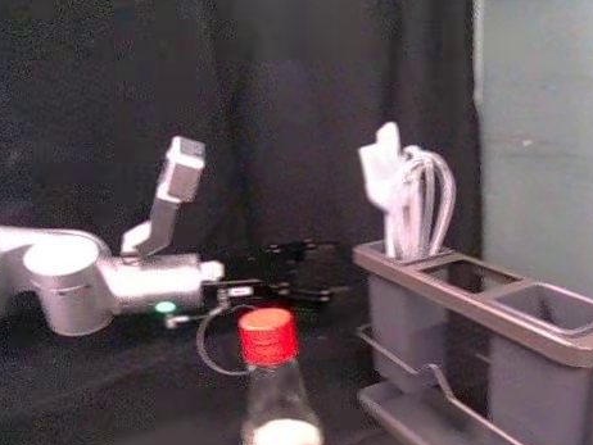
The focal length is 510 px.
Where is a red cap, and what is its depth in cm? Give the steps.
Position in the image: (267, 330)
Edges: (264, 308), (272, 365)
Span in pixels = sqrt((272 - 264)^2 + (365 - 308)^2) = 58 px
Real span: about 3.4 cm
Depth = focal length * real span / span in pixels = 510 * 3.4 / 58 = 29.9 cm
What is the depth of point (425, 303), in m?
0.413
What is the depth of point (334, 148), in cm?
99.7
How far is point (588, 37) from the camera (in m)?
0.796
